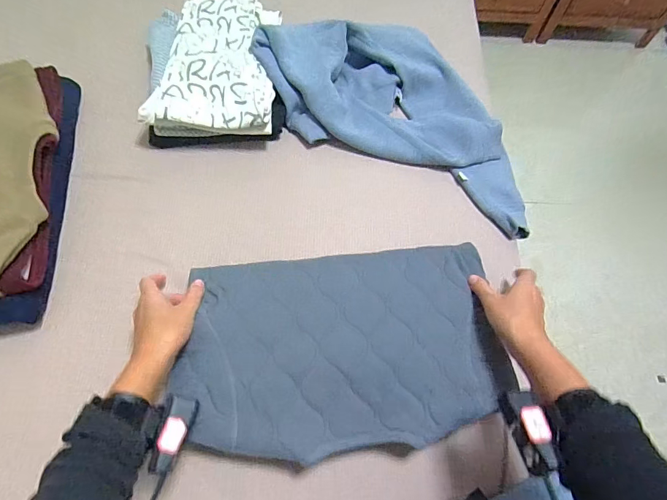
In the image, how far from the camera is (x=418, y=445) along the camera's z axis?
0.452 metres

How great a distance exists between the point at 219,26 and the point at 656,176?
1.613 meters

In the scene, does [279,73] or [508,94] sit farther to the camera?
[508,94]

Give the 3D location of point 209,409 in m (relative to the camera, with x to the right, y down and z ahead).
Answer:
(-0.138, 0.178, 0.441)

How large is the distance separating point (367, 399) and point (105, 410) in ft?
0.886

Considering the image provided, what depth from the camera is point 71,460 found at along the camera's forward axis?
336 mm

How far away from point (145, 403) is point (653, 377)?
126.3 cm

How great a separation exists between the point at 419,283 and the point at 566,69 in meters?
1.580

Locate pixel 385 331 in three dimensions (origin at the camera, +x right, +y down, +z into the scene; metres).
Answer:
(0.064, 0.101, 0.486)

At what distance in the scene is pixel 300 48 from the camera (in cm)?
65.5

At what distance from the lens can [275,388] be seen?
1.494ft

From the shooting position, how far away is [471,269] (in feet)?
1.774

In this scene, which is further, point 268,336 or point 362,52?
point 362,52

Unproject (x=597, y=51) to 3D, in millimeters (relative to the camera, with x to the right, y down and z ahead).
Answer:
(1021, -770, 1529)

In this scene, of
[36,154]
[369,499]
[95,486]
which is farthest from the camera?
[36,154]

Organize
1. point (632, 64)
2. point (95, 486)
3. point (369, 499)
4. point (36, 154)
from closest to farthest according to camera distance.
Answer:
point (95, 486) → point (369, 499) → point (36, 154) → point (632, 64)

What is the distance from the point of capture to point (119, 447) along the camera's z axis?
355 mm

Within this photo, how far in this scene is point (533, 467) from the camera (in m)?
0.342

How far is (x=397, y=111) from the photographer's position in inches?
27.91

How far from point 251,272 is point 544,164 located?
1.629 m

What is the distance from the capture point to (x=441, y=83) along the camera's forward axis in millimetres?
690

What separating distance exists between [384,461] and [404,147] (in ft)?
1.504

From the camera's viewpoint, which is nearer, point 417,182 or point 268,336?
point 268,336
